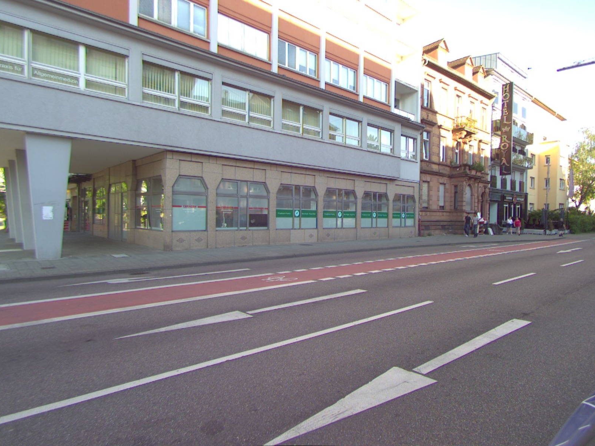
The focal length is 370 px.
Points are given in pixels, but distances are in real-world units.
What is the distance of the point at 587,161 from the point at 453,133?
27.4 metres

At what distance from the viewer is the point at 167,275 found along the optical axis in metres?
10.2

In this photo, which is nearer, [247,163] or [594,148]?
[247,163]

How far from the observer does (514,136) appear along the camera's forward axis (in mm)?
34735

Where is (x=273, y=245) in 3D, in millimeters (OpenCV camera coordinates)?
(-1119, 1031, 17518)

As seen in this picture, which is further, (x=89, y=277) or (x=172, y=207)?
(x=172, y=207)

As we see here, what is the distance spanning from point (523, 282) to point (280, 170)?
489 inches

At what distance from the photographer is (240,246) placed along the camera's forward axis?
1675 centimetres

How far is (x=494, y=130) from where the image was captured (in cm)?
3643

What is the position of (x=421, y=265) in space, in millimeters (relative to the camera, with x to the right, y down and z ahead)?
(4044, 1331, 12005)

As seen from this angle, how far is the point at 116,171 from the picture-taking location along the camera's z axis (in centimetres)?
1964

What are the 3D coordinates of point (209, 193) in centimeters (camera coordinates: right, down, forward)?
(-389, -127, 1622)

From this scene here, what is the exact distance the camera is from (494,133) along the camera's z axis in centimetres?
3698

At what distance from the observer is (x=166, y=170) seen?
14939 millimetres

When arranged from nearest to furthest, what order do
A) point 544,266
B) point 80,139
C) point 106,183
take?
point 544,266, point 80,139, point 106,183

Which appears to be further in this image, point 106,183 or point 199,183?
point 106,183

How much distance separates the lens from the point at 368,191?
24.6 metres

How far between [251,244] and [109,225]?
30.1ft

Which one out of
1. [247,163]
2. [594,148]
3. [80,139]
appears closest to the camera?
[80,139]

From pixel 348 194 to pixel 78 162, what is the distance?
49.9ft

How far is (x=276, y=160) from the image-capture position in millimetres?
18241

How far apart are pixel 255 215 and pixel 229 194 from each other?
178 centimetres

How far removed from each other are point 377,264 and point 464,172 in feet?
70.4
